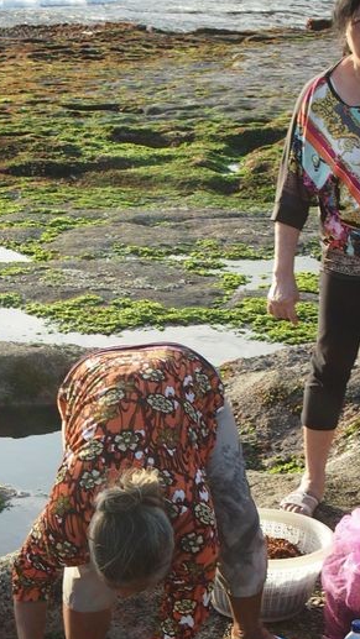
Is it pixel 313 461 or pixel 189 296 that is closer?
pixel 313 461

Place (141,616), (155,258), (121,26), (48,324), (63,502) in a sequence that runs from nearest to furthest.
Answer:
1. (63,502)
2. (141,616)
3. (48,324)
4. (155,258)
5. (121,26)

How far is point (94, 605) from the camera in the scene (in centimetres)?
376

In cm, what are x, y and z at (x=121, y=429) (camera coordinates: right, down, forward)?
(-16, 30, 348)

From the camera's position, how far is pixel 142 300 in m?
9.14

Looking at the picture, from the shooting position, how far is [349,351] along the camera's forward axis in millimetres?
5189

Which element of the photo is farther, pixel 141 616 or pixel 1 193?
pixel 1 193

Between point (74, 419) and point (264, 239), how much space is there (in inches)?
292

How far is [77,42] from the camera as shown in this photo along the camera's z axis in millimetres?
23413

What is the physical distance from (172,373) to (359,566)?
1.26 meters

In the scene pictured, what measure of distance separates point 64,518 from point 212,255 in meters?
7.06

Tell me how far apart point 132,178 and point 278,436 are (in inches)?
268

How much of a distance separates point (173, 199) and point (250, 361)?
16.1 feet

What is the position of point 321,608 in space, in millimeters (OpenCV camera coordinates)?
(542, 1109, 4935)

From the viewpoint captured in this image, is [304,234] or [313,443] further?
[304,234]

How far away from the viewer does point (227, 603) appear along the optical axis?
4.77 metres

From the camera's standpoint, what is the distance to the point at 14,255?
10448 mm

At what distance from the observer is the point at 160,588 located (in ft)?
16.4

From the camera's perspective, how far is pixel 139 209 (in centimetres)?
1194

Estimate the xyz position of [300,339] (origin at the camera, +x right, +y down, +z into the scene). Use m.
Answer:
(0.78, 0.13, 8.54)

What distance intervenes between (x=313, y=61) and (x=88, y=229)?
1038 cm

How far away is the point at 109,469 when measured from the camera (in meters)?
3.42

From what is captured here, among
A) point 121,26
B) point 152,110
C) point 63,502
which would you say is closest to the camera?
point 63,502
